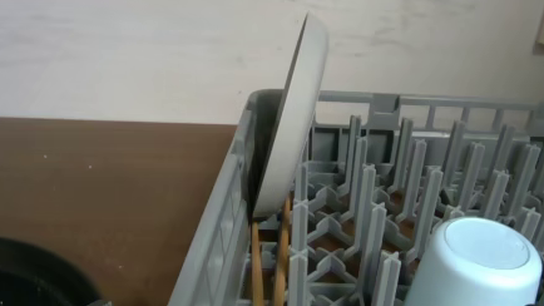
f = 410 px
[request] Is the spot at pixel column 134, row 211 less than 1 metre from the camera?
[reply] Yep
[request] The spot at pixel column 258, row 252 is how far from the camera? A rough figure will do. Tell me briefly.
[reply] It's about 0.34 metres away.
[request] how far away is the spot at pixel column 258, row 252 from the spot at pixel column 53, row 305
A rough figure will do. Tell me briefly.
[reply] Best guess: 0.16 metres.
